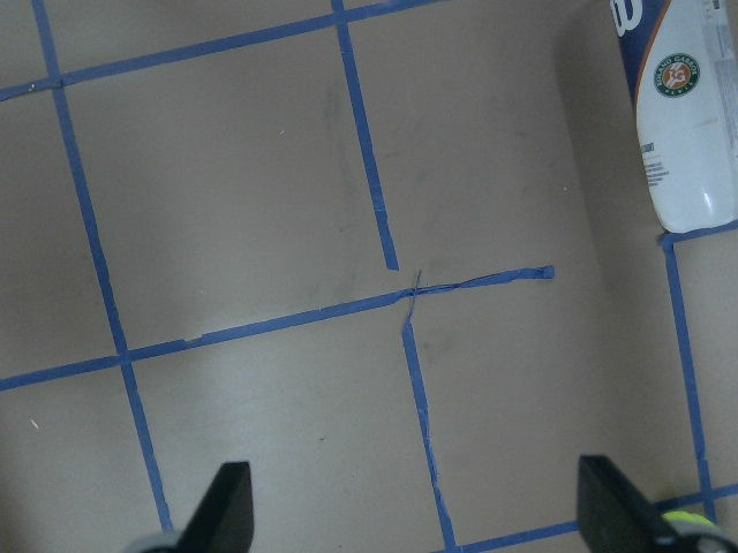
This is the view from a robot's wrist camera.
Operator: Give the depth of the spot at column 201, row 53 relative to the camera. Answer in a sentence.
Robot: That's 44.4 centimetres.
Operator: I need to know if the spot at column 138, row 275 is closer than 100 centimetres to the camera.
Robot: yes
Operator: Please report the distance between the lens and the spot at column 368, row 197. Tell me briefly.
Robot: 46.1 centimetres, roughly.
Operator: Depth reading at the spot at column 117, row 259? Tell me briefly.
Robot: 45.9 centimetres or so.
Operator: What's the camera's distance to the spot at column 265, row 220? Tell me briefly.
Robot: About 46.0 centimetres from the camera.
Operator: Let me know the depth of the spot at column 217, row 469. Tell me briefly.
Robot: Looks like 48.1 centimetres.
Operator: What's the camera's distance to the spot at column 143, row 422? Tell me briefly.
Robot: Looks like 47.4 centimetres.
